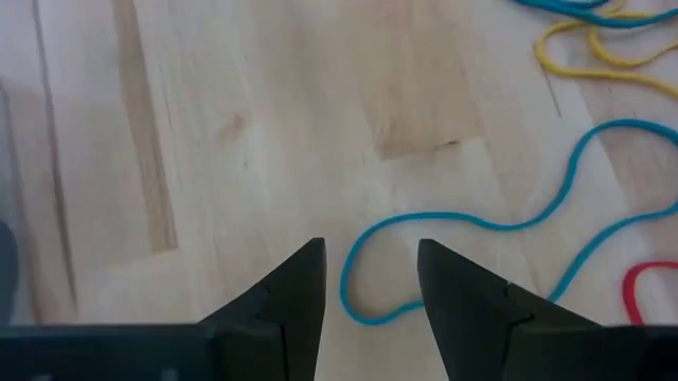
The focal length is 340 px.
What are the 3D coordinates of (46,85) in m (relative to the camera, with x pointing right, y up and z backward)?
(-0.131, 0.048, -0.151)

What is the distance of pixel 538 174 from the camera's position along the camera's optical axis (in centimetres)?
13.7

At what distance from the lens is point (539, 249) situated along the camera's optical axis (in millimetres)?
132

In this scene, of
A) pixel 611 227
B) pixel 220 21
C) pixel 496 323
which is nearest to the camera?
pixel 496 323

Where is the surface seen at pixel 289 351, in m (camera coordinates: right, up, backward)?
(-0.009, -0.029, -0.062)

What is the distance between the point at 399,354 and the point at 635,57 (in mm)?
157

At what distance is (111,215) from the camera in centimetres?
14.0

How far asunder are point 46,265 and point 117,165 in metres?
0.048

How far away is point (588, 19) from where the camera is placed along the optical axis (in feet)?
0.478

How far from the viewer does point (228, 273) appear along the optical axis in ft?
0.442

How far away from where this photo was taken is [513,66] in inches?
5.72

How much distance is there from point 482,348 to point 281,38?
141 mm

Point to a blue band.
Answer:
[498,229]

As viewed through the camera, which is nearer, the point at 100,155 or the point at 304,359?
the point at 304,359

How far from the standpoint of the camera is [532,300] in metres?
0.066

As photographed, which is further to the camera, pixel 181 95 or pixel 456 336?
pixel 181 95

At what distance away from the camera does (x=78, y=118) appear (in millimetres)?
148

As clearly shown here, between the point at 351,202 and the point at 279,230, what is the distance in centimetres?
3.1
